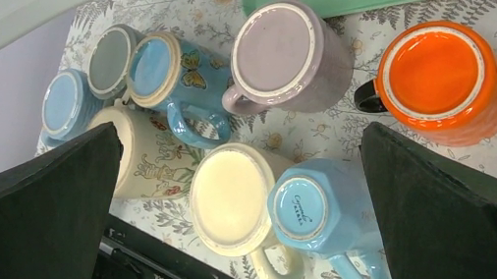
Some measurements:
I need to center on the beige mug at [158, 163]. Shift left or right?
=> Left
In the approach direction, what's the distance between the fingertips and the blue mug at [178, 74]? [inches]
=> 7.8 inches
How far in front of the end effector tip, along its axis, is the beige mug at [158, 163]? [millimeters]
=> 147 millimeters
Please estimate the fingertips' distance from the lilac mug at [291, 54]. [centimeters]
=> 24.2 centimeters
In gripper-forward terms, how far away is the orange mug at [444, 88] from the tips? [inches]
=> 4.1 inches
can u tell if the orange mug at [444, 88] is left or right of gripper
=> Right
